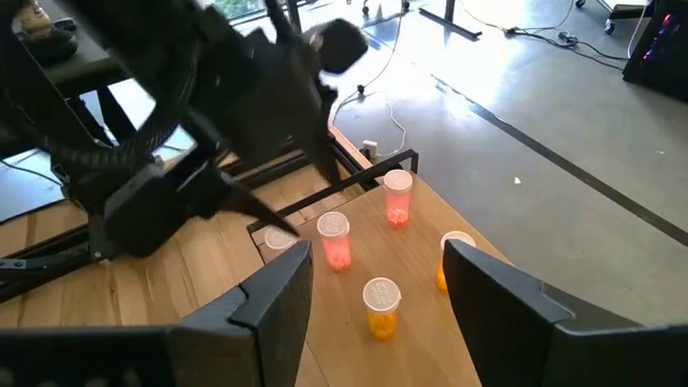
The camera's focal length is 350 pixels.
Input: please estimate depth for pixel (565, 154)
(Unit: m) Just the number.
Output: 1.79
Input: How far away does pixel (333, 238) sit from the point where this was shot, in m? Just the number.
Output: 0.30
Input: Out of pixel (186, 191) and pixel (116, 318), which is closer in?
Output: pixel (186, 191)
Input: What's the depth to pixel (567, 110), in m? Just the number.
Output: 2.03
